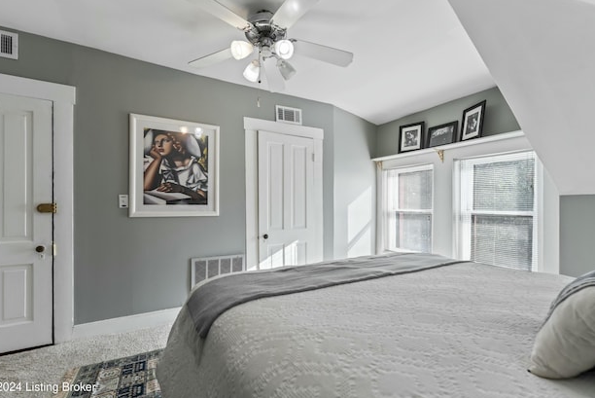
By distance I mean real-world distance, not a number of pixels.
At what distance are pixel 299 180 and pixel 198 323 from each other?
264 cm

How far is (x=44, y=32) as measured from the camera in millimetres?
2457

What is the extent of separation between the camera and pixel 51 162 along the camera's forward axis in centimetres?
253

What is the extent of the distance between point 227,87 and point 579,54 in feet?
9.45

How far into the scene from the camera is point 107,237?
274cm

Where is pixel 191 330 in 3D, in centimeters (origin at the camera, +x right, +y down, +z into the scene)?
(-48, 60, 138)

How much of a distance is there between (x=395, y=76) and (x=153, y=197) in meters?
2.72

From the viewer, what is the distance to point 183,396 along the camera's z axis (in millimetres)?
1296

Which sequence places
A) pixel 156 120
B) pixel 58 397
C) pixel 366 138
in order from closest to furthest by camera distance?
pixel 58 397 → pixel 156 120 → pixel 366 138

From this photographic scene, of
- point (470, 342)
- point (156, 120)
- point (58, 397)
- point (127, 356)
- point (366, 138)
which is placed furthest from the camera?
point (366, 138)

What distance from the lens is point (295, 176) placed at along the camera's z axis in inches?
147

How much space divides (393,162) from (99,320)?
379 cm

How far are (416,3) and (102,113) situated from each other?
2.71 metres

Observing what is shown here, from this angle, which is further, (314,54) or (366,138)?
(366,138)

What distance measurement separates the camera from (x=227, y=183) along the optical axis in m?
3.31

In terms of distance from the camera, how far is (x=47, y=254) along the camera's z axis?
8.22ft

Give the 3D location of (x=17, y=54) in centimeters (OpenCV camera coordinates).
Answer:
(-223, -115, 243)

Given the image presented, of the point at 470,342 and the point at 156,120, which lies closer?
the point at 470,342

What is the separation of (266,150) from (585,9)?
2.72m

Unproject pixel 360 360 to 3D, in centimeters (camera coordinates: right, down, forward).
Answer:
(16, 41, 78)

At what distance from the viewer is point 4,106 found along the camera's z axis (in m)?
2.39

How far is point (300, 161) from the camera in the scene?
3.78m

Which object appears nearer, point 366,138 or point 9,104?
point 9,104
